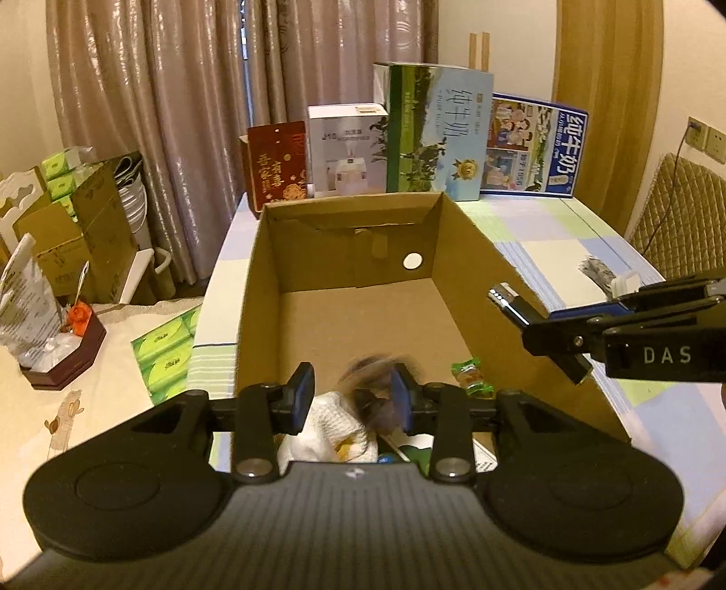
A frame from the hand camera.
depth of the spot at pixel (396, 132)
(Unit: meters) Answer: From the viewpoint of this photo, the spot at pixel (396, 132) is 0.550 m away.
depth of the spot at pixel (338, 113)
(Unit: meters) Answer: From the viewpoint of this photo, the spot at pixel (338, 113) is 0.531 m away.
depth of the spot at pixel (240, 230)
(Unit: meters) Answer: From the viewpoint of this photo, the spot at pixel (240, 230) is 0.578 m away.
